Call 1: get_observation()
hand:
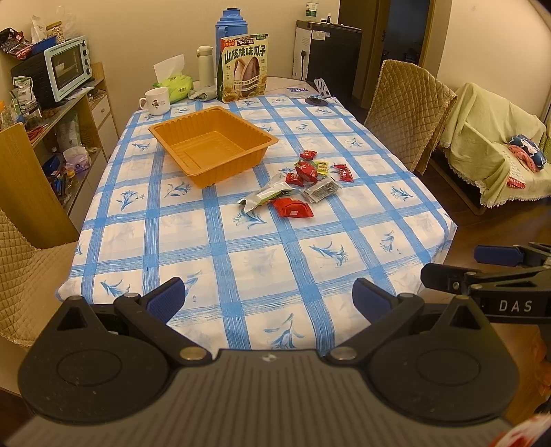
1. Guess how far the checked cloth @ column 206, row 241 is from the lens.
16.5 inches.
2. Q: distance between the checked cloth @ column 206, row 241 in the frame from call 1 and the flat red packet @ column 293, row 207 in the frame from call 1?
6.4 inches.
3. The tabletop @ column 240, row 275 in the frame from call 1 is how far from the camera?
14.8 inches.
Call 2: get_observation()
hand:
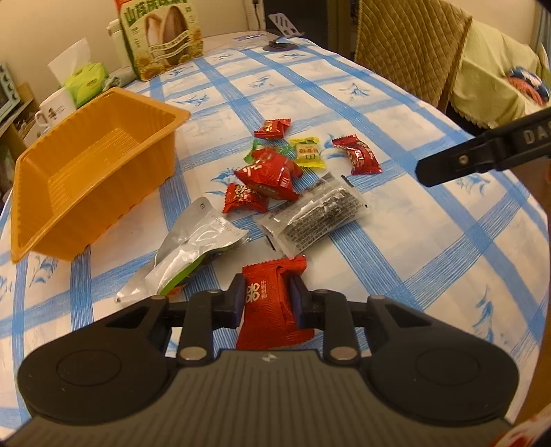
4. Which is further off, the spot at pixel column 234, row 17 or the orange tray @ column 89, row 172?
The spot at pixel column 234, row 17.
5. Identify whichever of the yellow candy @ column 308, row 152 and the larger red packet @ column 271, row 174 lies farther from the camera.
The yellow candy.
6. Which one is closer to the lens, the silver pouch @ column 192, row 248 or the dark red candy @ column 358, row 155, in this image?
The silver pouch.
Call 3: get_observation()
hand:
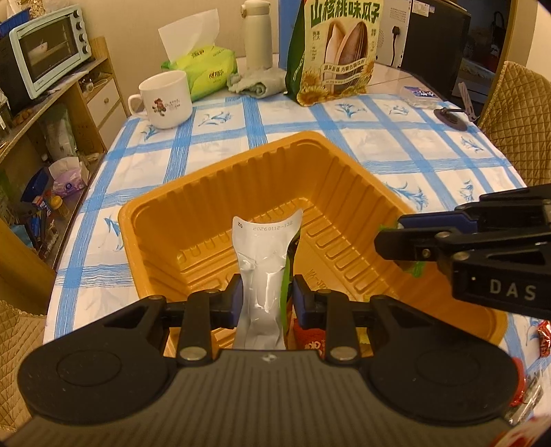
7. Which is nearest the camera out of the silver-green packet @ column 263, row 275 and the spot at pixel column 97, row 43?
The silver-green packet @ column 263, row 275.
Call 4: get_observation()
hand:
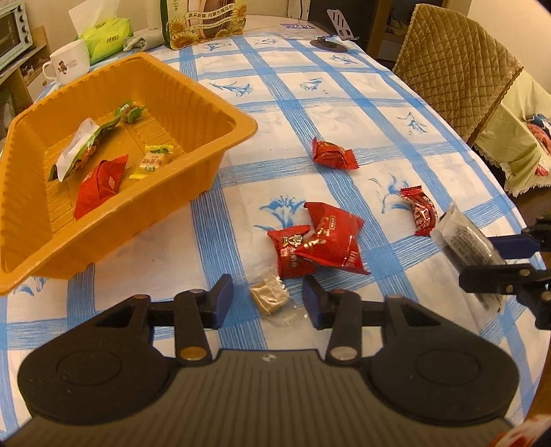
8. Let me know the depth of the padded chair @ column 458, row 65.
20.9 inches.
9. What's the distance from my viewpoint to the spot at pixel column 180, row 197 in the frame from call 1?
19.4 inches.
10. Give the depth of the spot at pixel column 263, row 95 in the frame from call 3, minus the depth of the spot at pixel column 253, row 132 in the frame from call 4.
10.7 inches.
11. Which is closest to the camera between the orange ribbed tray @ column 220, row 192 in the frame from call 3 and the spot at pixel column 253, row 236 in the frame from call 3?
The spot at pixel column 253, row 236 in the frame from call 3.
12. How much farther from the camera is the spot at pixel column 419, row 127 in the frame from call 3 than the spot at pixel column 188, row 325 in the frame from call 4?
12.7 inches.
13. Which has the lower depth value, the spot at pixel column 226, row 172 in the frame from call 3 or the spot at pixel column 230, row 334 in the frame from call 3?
The spot at pixel column 230, row 334 in the frame from call 3.
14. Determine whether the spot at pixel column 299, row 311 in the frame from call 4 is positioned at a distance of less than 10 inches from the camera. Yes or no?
Yes.
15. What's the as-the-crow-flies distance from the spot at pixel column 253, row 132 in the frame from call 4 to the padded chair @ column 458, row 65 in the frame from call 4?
32.4 inches.
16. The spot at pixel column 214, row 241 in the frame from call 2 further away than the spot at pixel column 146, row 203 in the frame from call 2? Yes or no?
No.
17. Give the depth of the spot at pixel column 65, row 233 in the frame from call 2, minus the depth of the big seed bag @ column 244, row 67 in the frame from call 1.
-24.0 inches.
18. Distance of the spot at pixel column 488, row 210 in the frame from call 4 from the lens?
9.0 inches.
